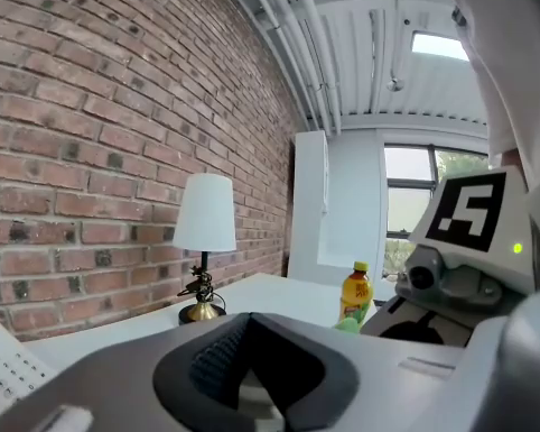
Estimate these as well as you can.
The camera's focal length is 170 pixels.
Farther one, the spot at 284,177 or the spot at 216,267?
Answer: the spot at 284,177
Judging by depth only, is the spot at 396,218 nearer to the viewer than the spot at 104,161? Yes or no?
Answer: no
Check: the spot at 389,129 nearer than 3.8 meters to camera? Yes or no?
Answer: yes
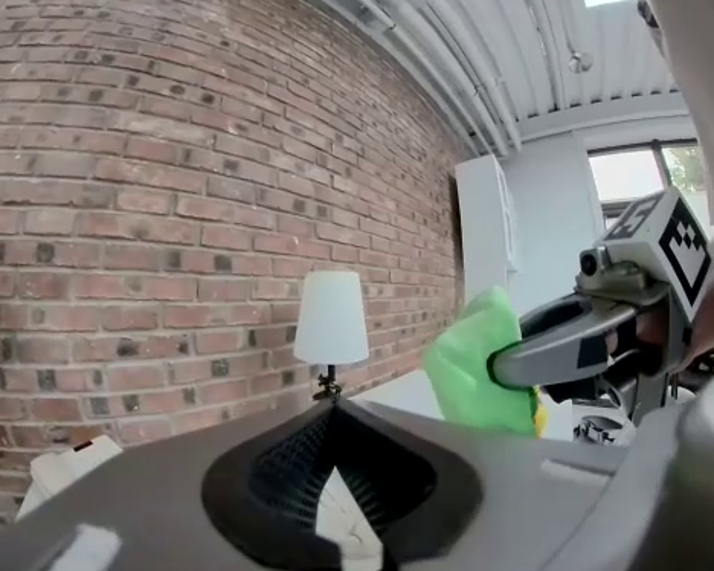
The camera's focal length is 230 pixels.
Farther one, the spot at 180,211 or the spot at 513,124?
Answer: the spot at 513,124
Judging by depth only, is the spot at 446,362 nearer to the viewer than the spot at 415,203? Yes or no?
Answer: yes
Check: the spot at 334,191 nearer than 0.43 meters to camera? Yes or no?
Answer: no
